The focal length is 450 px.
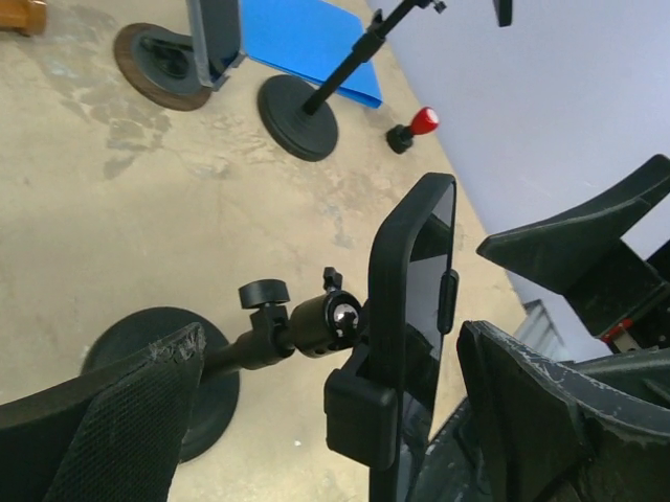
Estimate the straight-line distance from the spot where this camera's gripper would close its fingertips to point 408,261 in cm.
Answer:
3.5

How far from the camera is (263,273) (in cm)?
43.3

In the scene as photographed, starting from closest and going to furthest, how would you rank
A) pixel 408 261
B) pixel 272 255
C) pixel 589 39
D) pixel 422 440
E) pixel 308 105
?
pixel 408 261 → pixel 422 440 → pixel 272 255 → pixel 308 105 → pixel 589 39

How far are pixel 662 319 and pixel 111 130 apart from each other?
0.42m

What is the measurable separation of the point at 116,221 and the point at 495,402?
330 mm

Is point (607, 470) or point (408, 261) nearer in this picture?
point (607, 470)

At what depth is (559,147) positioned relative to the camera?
2.326 ft

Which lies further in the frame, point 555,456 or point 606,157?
point 606,157

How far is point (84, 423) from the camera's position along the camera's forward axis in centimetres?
7.5

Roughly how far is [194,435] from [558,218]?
28.2cm

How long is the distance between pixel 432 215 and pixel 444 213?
2.2 cm

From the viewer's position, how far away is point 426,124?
2.073ft

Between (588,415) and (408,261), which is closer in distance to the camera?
(588,415)

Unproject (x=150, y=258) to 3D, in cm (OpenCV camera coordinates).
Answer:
(-14.6, 0.6, 36.6)

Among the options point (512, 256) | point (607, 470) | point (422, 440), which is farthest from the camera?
point (512, 256)

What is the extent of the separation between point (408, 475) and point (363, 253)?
370 millimetres

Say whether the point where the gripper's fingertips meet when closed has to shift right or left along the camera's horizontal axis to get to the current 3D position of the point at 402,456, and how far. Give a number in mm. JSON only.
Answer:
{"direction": "right", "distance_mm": 23}

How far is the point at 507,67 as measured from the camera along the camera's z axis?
28.72 inches

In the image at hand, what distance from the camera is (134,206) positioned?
37.4 cm

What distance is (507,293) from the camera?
0.75 meters

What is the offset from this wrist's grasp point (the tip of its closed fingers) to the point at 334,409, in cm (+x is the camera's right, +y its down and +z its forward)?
(-0.2, 2.7, 0.3)

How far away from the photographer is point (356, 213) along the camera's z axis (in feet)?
1.83

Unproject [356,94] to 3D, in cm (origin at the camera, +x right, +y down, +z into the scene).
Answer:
(3.2, -22.5, 64.7)

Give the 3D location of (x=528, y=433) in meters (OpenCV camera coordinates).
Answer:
(0.042, 0.040, 0.094)

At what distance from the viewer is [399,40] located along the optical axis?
2.760 ft

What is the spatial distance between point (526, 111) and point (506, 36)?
0.13m

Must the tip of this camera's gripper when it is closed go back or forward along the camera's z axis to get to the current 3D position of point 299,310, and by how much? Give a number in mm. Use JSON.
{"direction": "forward", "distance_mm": 65}
